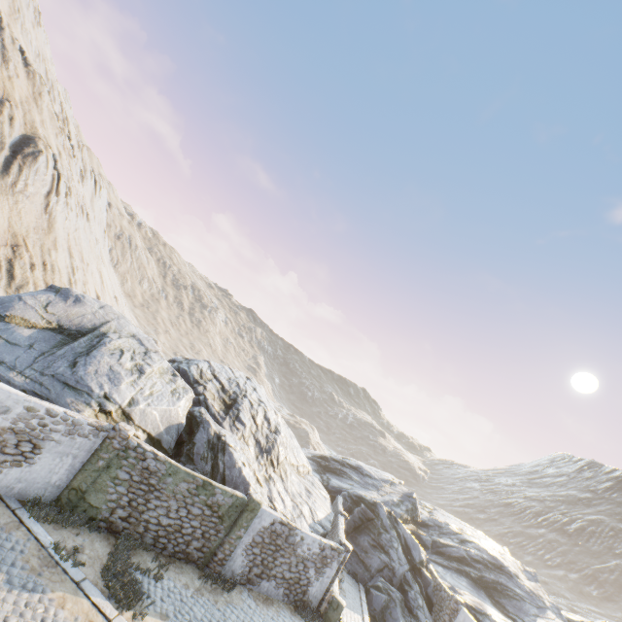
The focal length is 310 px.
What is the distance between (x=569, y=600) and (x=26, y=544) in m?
99.1

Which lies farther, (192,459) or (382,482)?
(382,482)

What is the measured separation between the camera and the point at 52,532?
9922 millimetres

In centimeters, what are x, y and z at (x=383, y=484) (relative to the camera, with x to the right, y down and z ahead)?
(755, 1809, 3244)

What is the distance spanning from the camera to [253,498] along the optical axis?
13.5 meters

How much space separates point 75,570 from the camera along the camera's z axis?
918cm

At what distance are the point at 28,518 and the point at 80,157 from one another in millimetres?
69255

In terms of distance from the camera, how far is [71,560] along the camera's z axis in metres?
9.38

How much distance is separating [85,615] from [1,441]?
18.4 ft

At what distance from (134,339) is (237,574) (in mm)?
12593

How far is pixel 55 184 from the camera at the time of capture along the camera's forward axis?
32188 mm

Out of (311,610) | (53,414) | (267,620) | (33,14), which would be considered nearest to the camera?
(53,414)

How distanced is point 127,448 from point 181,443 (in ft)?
15.6

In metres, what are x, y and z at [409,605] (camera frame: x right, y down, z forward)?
(6.46, 19.32, 20.38)

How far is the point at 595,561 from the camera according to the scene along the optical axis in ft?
249

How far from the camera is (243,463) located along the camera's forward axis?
1656 centimetres

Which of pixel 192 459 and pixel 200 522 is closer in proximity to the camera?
pixel 200 522

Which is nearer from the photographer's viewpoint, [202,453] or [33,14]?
[202,453]

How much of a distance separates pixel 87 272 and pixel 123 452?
33.7m

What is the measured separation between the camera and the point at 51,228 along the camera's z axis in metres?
30.9

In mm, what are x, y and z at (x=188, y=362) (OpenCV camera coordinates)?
(-9135, 3864, 23109)

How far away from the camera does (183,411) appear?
53.5 ft

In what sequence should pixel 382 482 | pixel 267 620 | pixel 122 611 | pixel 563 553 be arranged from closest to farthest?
1. pixel 122 611
2. pixel 267 620
3. pixel 382 482
4. pixel 563 553
